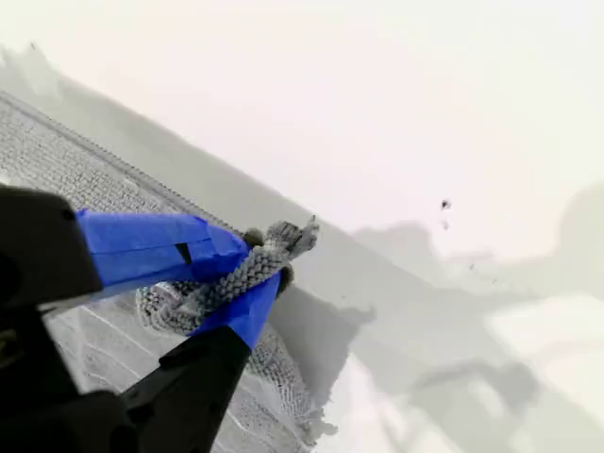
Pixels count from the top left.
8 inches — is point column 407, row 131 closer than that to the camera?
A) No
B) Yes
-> B)
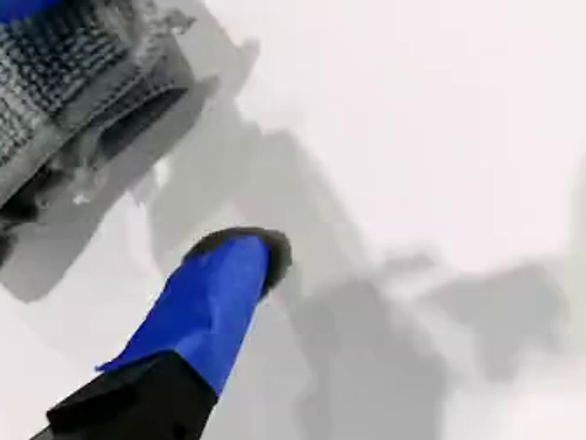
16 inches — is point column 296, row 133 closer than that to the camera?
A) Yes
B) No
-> A)
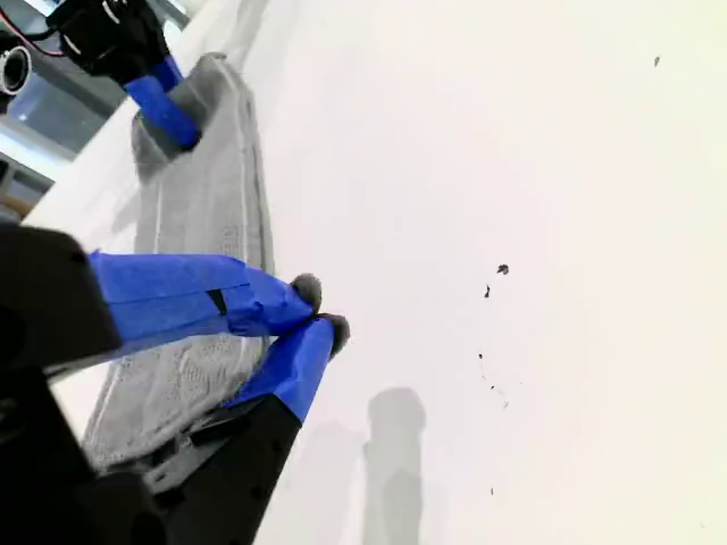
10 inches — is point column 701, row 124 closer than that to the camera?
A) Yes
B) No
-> A)
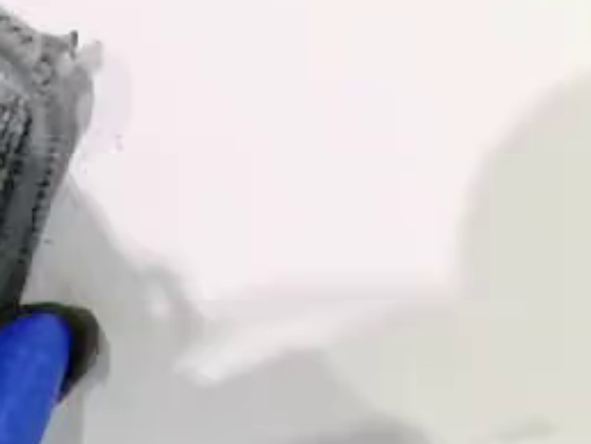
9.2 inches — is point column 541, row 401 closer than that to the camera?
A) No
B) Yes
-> B)
